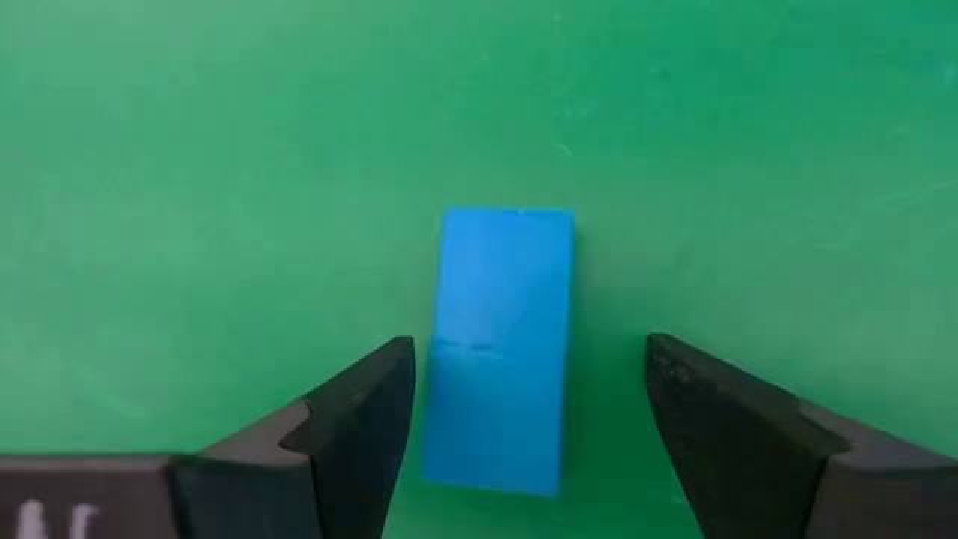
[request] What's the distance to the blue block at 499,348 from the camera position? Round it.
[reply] 10 cm.
